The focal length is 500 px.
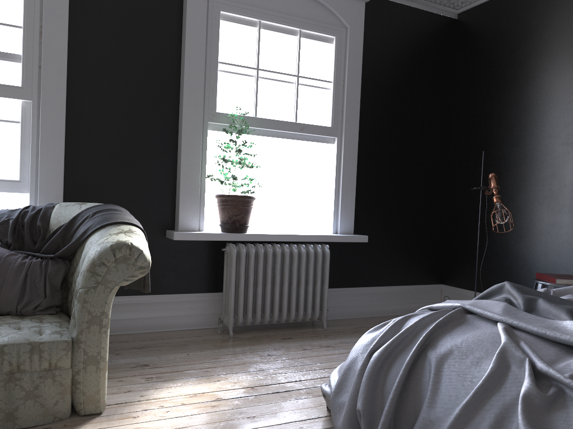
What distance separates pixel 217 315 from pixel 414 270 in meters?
2.41

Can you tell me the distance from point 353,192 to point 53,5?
3136 mm

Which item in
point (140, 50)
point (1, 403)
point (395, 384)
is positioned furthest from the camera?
point (140, 50)

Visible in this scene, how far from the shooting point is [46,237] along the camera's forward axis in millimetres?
3304

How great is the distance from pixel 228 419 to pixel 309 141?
302 centimetres

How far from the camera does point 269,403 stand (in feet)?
9.64

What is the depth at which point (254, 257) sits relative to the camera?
456 cm

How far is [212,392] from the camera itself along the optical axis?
307 cm

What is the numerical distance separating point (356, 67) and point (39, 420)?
13.6ft

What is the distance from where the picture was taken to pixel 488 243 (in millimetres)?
5342

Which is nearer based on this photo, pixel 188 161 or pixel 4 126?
pixel 4 126

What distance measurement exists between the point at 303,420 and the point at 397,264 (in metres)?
3.19

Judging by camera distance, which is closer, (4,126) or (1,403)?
(1,403)

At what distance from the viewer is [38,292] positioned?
3.00 m

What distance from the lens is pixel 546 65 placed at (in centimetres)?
476

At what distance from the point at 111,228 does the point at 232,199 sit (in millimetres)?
1564

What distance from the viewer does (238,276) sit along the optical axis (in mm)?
4485

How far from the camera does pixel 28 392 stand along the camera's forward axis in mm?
2520

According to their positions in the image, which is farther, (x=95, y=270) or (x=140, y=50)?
(x=140, y=50)

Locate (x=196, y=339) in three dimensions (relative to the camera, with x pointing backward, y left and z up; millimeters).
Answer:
(-4245, 773, -985)

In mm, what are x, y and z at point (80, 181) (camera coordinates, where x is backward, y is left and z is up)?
(-4125, 1710, 359)

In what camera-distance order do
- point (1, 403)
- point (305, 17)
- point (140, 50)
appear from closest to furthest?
point (1, 403)
point (140, 50)
point (305, 17)

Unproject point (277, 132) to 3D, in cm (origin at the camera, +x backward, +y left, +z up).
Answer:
(-482, 9, 90)
